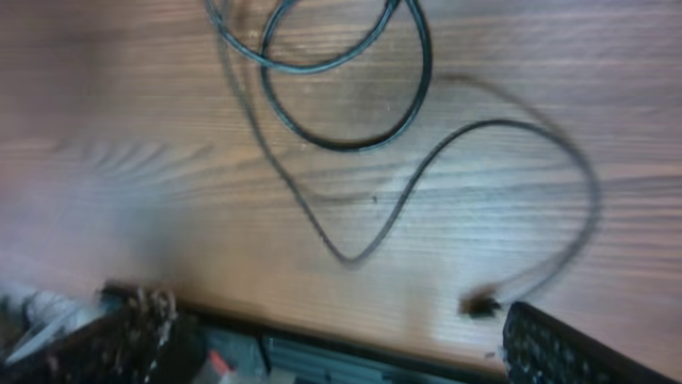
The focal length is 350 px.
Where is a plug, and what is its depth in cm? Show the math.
Pixel: (481, 305)
Edges: (459, 304), (495, 299)
Size in the image = sqrt((495 - 459)^2 + (304 - 299)^2) = 36 px
Real size: about 2.8 cm
Distance = focal length * real size / size in the image = 350 * 2.8 / 36 = 27.2 cm
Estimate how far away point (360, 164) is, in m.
0.246
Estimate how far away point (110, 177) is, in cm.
34.5
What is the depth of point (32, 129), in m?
0.347
